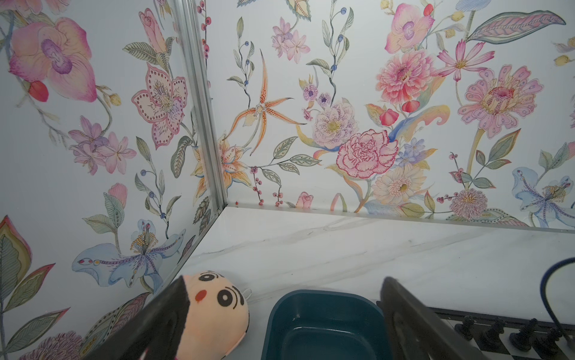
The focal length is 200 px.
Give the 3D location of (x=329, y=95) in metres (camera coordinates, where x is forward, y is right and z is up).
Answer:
(0.516, 0.116, 0.189)

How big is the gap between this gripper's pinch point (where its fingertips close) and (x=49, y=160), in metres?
0.351

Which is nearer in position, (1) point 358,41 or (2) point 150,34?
(2) point 150,34

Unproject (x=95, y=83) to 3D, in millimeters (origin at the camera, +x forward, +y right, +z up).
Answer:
(306, -287, 129)

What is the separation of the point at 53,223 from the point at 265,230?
37.6 cm

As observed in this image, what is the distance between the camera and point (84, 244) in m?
0.304

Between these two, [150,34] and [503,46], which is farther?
[503,46]

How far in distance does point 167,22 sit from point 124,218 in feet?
1.282

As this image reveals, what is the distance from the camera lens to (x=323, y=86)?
50.9 cm

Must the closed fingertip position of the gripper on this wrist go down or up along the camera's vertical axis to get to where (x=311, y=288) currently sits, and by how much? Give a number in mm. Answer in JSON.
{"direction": "down", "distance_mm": 150}

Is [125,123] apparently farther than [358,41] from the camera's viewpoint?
No

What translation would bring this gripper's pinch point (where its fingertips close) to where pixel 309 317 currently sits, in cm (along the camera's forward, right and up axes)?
(22.3, 4.0, -15.8)

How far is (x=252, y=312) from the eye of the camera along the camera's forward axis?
34.7 cm

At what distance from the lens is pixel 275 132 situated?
1.874 ft

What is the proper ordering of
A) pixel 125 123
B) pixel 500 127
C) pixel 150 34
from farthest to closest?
pixel 500 127 > pixel 150 34 > pixel 125 123

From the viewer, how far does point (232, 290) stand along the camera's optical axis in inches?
11.65

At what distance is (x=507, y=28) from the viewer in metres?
0.414

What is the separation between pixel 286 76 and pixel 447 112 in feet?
1.323

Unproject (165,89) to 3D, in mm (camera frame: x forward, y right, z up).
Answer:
(440, -260, 173)

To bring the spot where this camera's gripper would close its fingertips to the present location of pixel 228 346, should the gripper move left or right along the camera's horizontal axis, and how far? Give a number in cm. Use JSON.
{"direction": "left", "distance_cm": 7.1}

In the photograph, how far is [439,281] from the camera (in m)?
0.386

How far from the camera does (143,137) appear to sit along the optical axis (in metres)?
0.394

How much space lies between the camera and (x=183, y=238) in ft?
1.717

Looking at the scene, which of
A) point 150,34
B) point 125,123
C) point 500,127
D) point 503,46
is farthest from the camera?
point 500,127

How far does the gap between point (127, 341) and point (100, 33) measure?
0.422m

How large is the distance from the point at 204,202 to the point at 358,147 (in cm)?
47.3

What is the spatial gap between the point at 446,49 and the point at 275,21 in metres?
0.385
